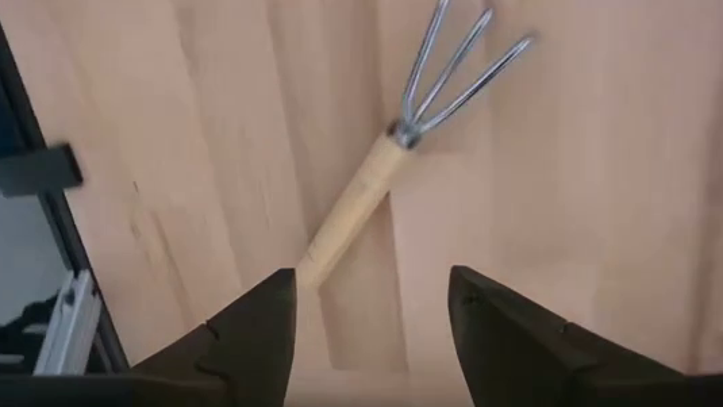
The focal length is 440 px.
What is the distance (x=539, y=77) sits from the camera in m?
0.183

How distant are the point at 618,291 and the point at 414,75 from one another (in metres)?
0.137

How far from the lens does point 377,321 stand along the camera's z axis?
0.776 feet

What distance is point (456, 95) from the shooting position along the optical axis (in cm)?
19.1

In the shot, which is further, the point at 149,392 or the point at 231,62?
the point at 231,62

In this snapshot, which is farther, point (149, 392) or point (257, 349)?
point (257, 349)

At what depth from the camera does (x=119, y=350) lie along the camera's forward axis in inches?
10.97

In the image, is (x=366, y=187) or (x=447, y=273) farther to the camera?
(x=447, y=273)

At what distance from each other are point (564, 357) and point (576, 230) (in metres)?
0.153

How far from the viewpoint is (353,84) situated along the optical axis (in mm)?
197

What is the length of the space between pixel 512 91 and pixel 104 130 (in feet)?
0.673

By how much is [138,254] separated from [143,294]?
0.027 meters

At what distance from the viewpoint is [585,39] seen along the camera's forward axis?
176 millimetres

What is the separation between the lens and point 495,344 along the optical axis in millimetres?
83

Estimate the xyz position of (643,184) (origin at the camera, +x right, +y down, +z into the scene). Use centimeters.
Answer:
(11.8, -0.8, 19.0)

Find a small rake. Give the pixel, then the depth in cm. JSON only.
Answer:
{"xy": [377, 180], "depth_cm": 19.6}

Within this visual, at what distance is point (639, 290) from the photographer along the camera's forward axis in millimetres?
205

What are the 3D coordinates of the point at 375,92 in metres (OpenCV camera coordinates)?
(0.006, -0.049, 0.196)
